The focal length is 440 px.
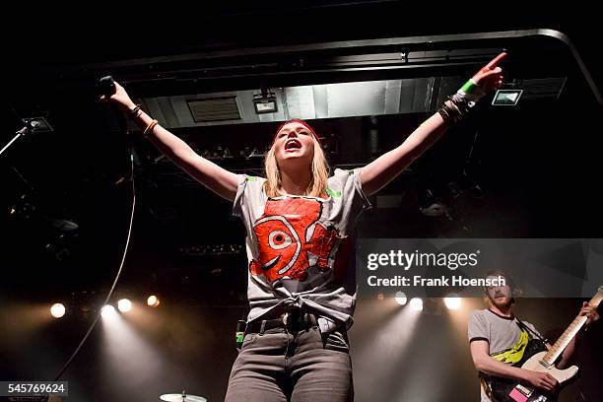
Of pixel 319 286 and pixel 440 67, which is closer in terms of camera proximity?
pixel 319 286

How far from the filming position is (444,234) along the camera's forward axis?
245 inches

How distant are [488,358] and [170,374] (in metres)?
5.15

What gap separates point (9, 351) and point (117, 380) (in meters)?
1.62

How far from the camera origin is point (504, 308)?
3.81 meters

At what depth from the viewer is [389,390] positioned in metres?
6.41

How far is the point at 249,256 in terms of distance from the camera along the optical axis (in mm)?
1671

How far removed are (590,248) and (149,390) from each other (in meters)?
6.67

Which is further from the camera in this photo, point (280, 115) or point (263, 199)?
point (280, 115)

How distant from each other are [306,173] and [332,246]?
1.33 ft

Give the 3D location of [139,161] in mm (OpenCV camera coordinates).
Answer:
(-1901, -468, 5176)

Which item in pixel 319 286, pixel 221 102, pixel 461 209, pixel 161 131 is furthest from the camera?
pixel 461 209

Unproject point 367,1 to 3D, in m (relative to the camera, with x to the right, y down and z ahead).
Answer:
(0.48, -1.47, 3.25)

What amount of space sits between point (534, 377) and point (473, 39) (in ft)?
8.34

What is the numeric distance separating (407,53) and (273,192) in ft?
7.36

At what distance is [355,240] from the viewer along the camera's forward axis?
174 centimetres

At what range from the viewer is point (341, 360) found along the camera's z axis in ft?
4.64

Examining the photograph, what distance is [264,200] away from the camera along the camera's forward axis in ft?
5.70

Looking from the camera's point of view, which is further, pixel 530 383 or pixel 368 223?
pixel 368 223

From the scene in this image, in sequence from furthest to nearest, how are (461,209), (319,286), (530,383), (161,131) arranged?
(461,209)
(530,383)
(161,131)
(319,286)

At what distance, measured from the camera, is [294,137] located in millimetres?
1911

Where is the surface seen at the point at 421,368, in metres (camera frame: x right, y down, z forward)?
(1.75, 2.45, 6.44)

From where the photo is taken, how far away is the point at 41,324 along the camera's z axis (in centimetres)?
666
